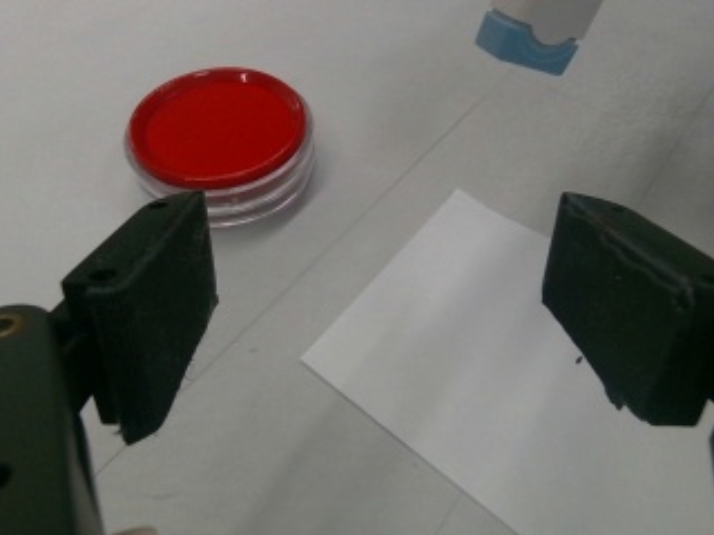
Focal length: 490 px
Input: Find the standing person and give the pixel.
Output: not found
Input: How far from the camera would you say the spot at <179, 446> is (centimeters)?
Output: 15.5
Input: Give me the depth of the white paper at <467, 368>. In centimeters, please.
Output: 17.2
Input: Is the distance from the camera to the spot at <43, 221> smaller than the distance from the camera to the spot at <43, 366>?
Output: no
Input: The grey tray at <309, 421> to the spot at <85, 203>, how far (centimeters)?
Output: not in frame
